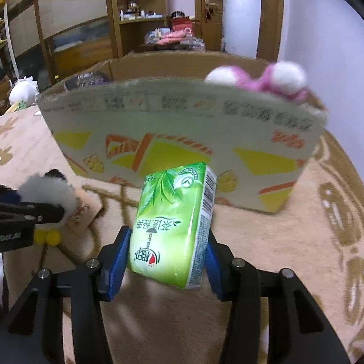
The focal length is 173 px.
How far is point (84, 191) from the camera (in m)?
0.184
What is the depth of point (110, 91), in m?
0.096
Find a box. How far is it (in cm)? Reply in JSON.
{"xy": [180, 134], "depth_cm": 11.1}
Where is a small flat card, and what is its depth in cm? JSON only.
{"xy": [84, 206], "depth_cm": 16.9}
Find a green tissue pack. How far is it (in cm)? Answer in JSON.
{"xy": [175, 224], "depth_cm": 9.4}
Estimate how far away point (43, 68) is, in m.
1.078
